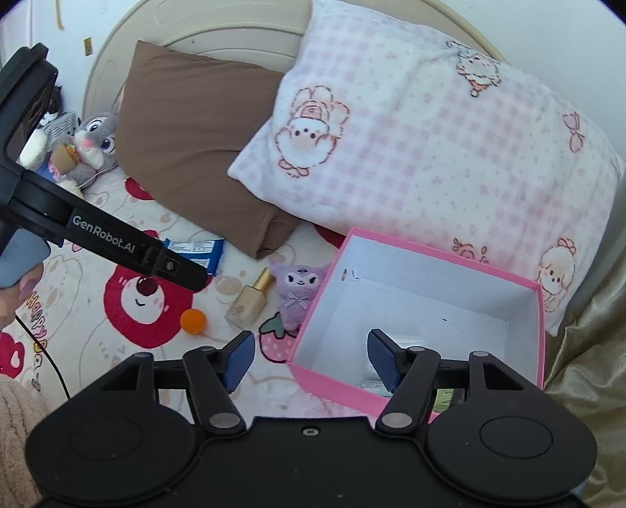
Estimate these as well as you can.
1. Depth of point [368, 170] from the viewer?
~0.408 metres
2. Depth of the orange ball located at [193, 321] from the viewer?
~0.405 metres
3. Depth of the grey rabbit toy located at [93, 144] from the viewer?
~0.617 metres
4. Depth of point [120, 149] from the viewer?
~0.640 metres
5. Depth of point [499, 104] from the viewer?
~0.314 metres
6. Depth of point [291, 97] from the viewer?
~0.391 metres
